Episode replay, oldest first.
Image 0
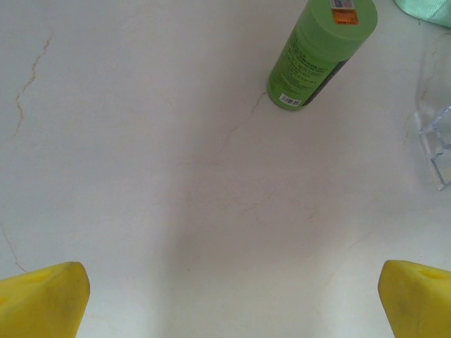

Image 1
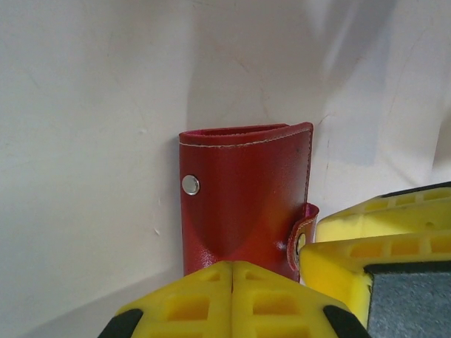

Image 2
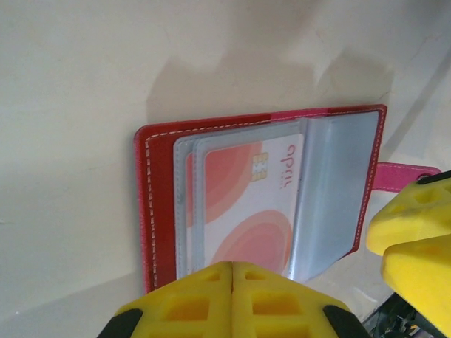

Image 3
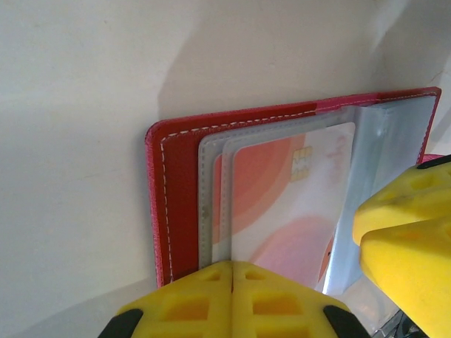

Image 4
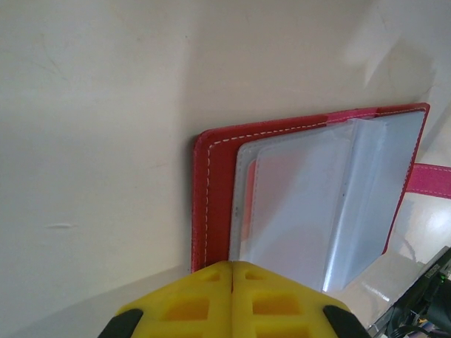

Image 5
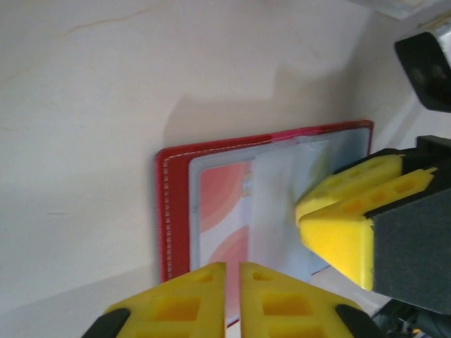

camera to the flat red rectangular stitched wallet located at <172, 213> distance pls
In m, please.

0.114 m

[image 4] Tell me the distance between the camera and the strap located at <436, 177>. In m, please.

0.192 m

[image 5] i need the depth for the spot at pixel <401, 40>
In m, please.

0.148 m

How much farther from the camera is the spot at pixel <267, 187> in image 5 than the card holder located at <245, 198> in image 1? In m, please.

0.045 m

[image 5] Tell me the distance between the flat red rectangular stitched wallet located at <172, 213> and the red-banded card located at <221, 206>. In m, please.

0.024 m

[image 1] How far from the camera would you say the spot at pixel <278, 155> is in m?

0.111 m

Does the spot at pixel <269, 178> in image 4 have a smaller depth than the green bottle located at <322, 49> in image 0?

yes

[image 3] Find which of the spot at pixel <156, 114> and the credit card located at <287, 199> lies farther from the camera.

the credit card located at <287, 199>

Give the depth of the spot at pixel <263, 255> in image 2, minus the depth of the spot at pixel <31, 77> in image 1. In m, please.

0.070 m

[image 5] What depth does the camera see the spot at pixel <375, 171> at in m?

0.153 m

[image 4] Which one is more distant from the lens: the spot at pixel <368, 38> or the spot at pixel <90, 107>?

the spot at pixel <368, 38>

